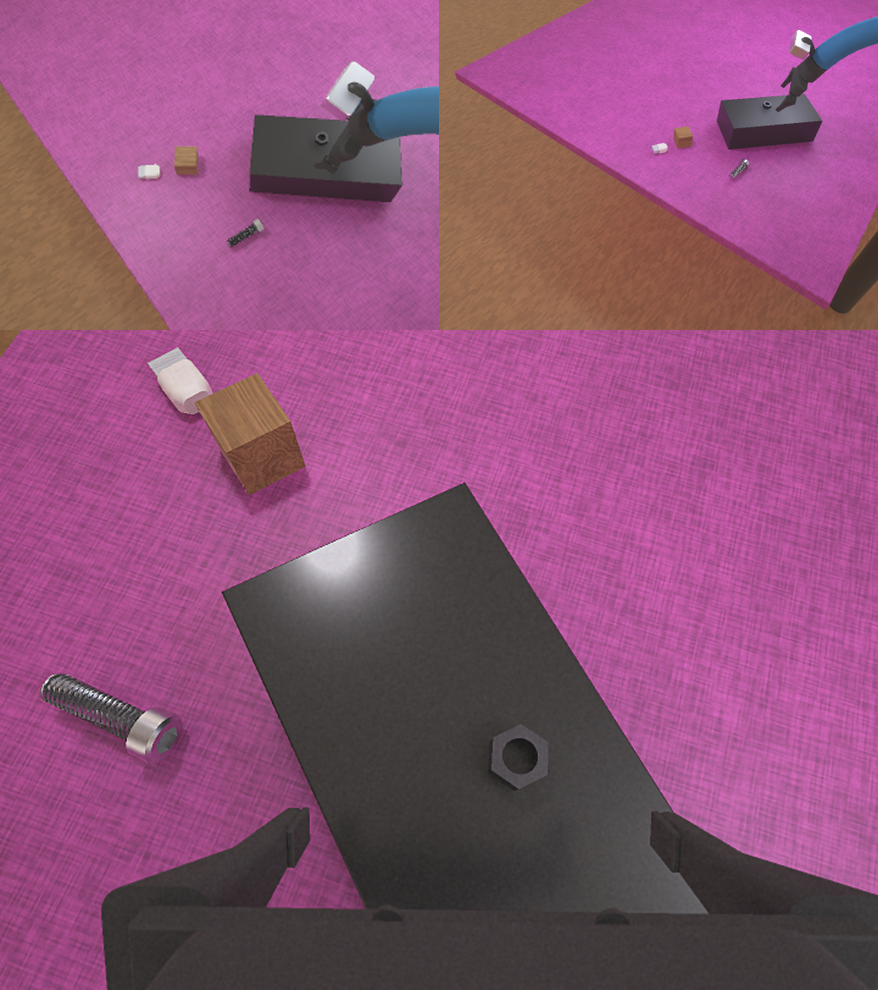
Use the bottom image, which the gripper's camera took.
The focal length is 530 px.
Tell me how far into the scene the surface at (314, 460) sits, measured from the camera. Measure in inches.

12.4in

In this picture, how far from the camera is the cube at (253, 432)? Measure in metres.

0.276m

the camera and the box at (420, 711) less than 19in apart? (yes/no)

yes

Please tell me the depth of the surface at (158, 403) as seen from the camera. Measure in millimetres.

325mm

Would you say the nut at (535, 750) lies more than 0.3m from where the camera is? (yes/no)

no

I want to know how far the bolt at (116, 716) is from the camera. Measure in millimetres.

250mm

